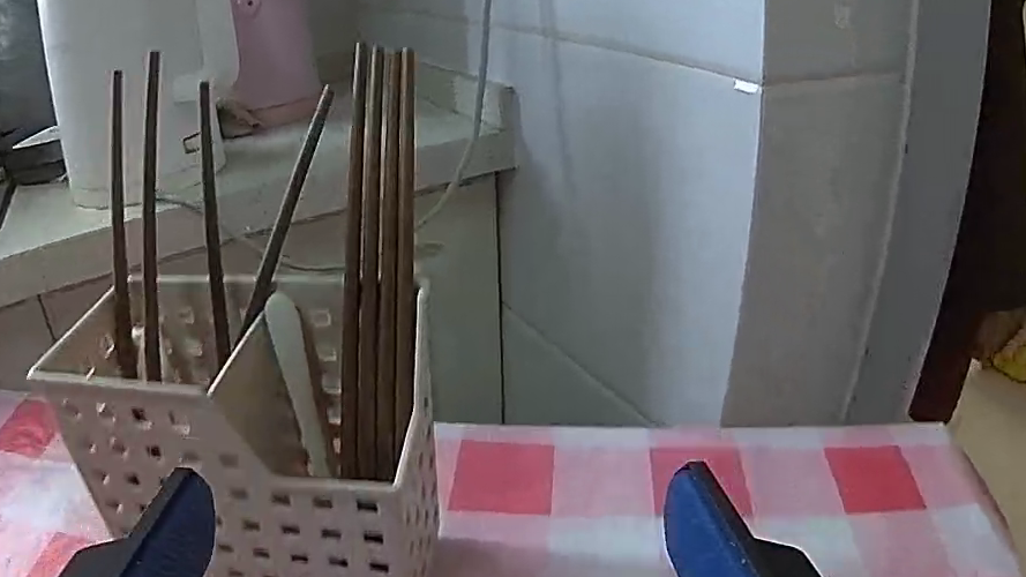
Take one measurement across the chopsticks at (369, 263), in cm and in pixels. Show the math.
Real size ≈ 2.9 cm
Opposite edges: (344, 262), (415, 265)
Apparent size = √((415 - 344)² + (265 - 262)²) = 71 px
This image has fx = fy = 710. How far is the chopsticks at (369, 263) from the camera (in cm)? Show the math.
Depth = focal length × real size / apparent size = 710 × 2.9 / 71 = 29.0 cm
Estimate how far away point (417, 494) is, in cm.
28.6
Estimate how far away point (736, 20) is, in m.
0.390
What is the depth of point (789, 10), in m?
0.376
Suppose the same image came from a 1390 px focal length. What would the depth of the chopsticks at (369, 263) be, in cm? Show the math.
Depth = focal length × real size / apparent size = 1390 × 2.9 / 71 = 56.8 cm
